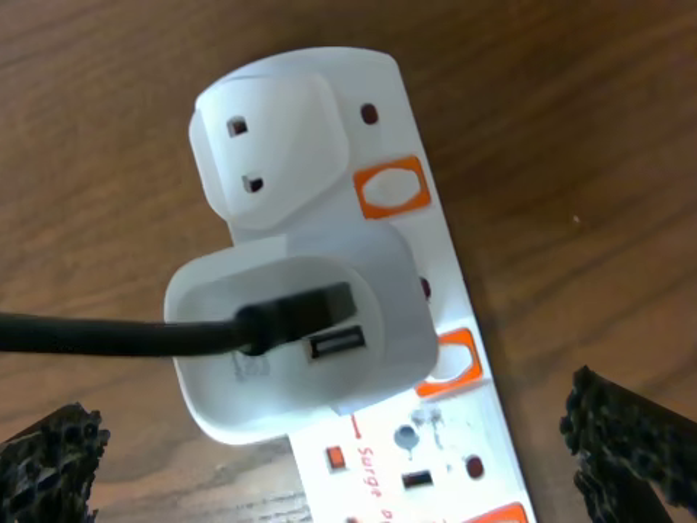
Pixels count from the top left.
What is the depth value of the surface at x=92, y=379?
7.3 inches.
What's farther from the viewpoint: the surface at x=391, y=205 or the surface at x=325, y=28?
The surface at x=325, y=28.
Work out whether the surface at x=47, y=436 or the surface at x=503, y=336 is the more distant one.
The surface at x=503, y=336.
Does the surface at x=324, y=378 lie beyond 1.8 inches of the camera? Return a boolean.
True
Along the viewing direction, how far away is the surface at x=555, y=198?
6.5 inches.
